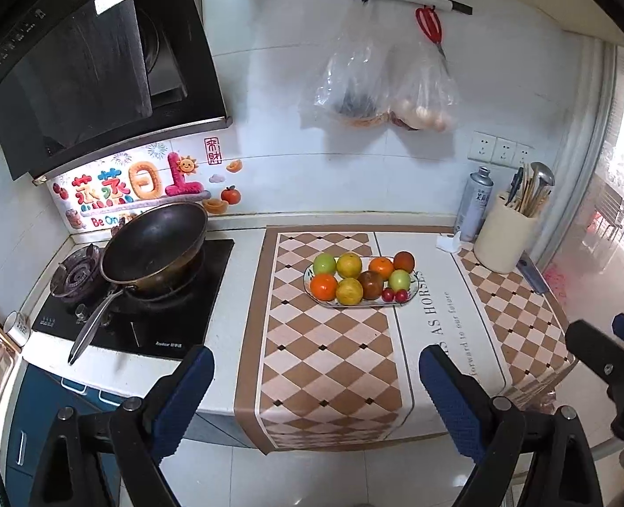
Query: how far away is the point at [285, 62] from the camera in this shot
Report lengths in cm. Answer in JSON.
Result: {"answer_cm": 51.6}
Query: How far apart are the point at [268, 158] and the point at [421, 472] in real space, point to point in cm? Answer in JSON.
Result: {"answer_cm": 134.7}
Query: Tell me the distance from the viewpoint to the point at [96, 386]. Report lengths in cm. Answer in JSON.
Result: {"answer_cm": 41.6}
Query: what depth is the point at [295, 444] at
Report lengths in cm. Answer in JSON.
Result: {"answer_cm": 54.7}
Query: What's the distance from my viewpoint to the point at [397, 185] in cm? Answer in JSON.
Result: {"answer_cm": 74.9}
